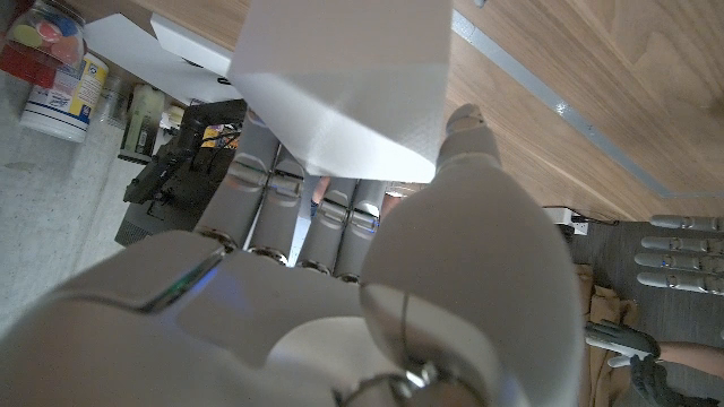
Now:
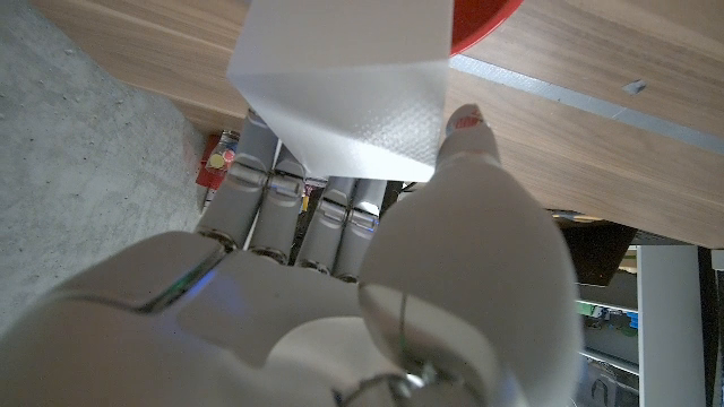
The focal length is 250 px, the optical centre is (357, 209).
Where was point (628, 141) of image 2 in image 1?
[481, 76]
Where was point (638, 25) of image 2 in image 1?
out of view
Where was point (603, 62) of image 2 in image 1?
out of view
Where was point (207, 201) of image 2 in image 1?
[30, 104]
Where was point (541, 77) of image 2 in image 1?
out of view
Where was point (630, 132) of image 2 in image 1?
[482, 64]
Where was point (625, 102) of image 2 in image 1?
[474, 18]
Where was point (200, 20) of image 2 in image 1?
out of view
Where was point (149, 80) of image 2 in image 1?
out of view
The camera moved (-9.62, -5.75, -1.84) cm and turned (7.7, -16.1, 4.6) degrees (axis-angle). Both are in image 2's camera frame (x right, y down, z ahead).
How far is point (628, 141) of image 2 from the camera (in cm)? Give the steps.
Match in image 1: (481, 76)
Lens distortion: small, but non-square pixels can throw off triangulation
Depth by eye ≈ 30.8 cm
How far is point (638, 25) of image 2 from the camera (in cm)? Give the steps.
Match in image 1: out of view, so can't triangulate
Depth by eye ≈ 18.7 cm
